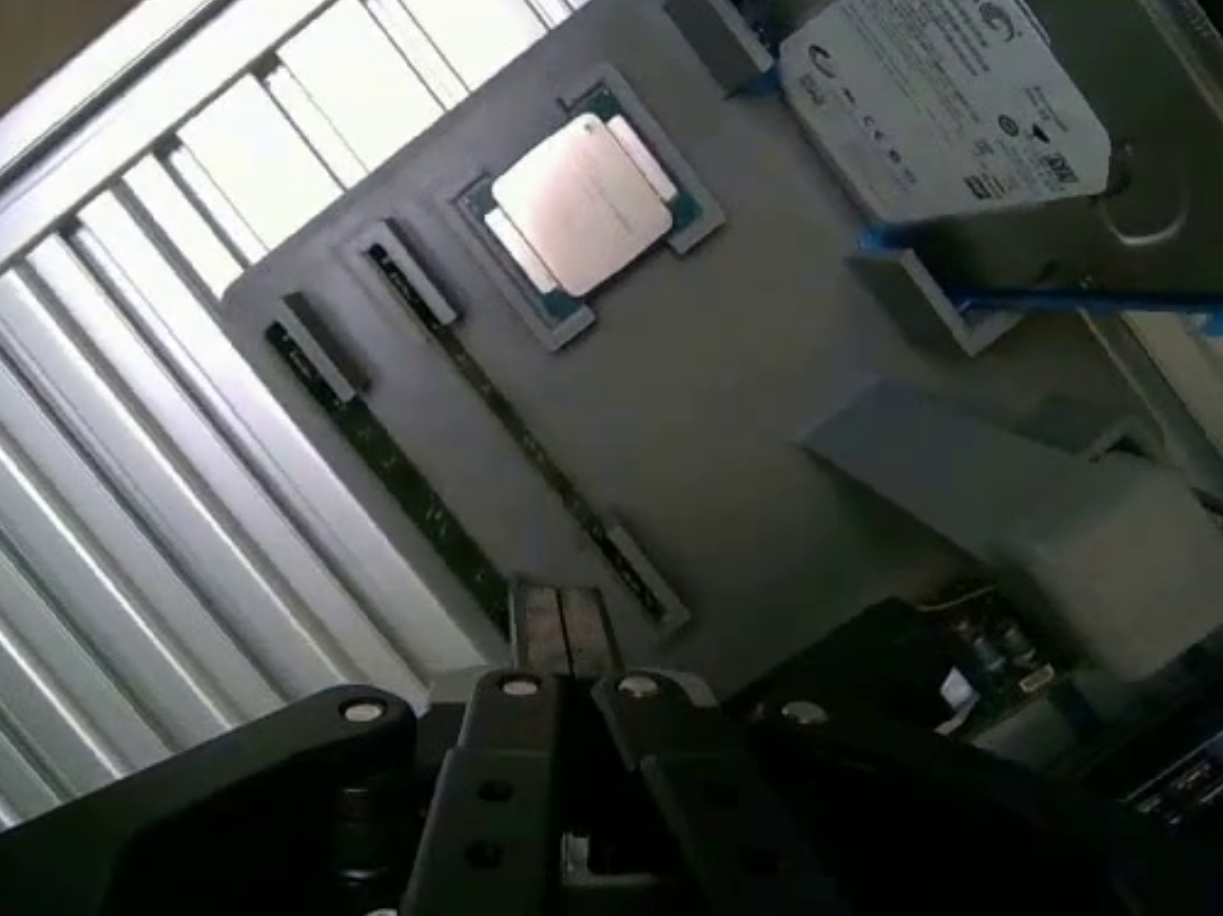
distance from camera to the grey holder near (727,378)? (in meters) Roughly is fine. From the viewpoint of this photo, the grey holder near (727,378) is 0.29 m away.
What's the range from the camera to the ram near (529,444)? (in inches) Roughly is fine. The ram near (529,444) is at a depth of 11 in.
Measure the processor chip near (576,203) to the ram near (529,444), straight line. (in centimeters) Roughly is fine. Measured point to point, the processor chip near (576,203) and the ram near (529,444) are 7 cm apart.
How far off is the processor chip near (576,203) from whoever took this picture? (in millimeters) Looking through the camera, the processor chip near (576,203) is about 272 mm away.
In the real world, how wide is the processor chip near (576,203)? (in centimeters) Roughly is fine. A grasp on the processor chip near (576,203) requires a jaw opening of about 4 cm.
